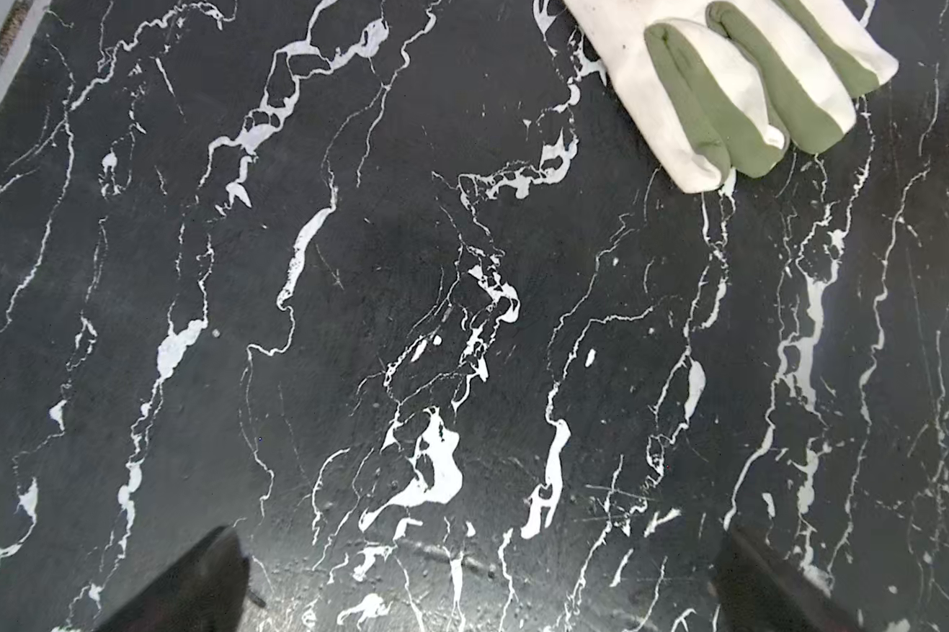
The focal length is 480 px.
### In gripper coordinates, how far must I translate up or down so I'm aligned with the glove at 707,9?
0.094 m up

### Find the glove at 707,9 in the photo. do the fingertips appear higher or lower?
lower

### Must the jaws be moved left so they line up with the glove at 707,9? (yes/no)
no

